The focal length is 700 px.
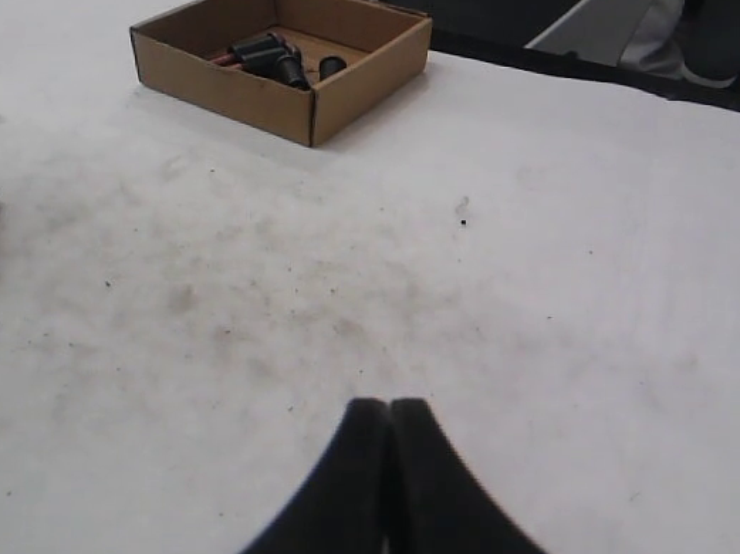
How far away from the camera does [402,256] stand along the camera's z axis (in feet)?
1.199

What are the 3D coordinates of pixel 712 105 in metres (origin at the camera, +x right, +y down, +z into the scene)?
(0.260, -0.130, 0.521)

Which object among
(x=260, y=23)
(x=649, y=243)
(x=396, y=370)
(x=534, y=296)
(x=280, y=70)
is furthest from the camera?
(x=260, y=23)

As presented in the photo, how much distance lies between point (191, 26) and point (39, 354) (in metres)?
0.300

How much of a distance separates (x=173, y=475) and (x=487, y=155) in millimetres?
282

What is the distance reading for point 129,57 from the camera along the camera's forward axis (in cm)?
52.8

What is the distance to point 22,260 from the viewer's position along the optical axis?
1.139 ft

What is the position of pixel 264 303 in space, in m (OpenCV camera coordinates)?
(-0.050, 0.012, 0.333)

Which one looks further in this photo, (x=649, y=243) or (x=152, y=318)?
(x=649, y=243)

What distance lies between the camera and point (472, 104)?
1.649 ft

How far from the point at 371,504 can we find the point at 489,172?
36.9 centimetres

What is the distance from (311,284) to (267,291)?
0.022 m

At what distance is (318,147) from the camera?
44.6 centimetres

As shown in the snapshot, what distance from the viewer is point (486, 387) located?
0.300 meters

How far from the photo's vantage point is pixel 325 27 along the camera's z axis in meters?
0.566

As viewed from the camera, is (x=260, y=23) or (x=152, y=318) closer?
(x=152, y=318)

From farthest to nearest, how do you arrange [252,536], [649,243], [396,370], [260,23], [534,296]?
[260,23] → [649,243] → [534,296] → [396,370] → [252,536]

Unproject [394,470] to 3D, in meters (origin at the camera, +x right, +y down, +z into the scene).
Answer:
(0.003, 0.027, 0.098)

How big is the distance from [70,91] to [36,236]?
6.45 inches

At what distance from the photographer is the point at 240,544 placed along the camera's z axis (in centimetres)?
24.3

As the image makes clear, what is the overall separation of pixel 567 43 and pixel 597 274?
0.508 meters

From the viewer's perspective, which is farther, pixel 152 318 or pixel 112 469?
pixel 152 318

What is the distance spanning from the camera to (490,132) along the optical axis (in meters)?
0.471
